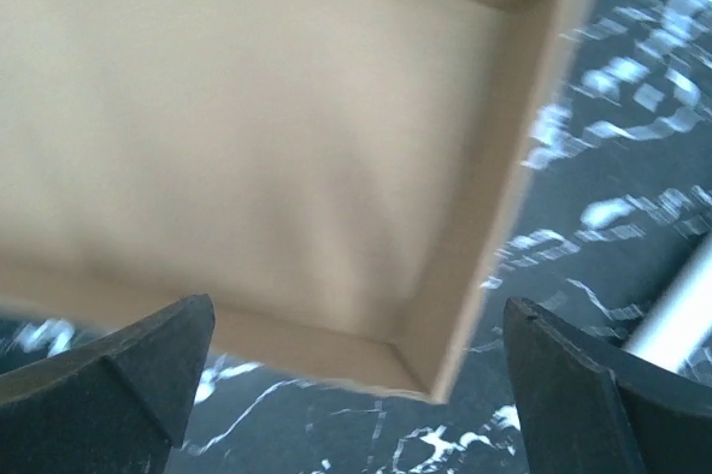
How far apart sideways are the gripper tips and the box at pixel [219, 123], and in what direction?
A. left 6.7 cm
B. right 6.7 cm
A
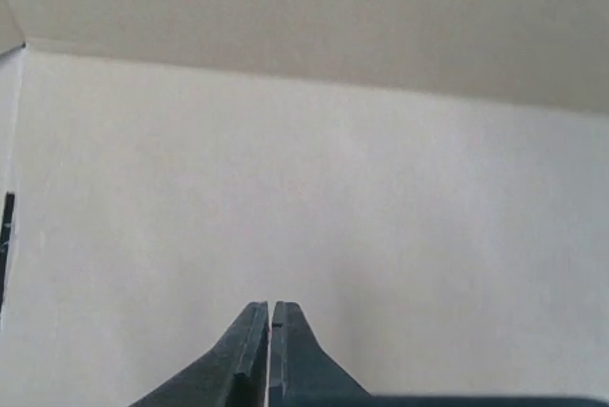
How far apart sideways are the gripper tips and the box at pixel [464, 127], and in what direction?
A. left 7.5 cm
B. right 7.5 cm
B
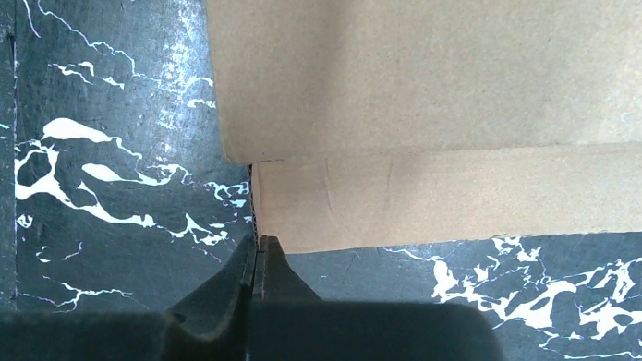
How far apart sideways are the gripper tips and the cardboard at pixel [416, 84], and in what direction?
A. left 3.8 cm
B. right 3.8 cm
B
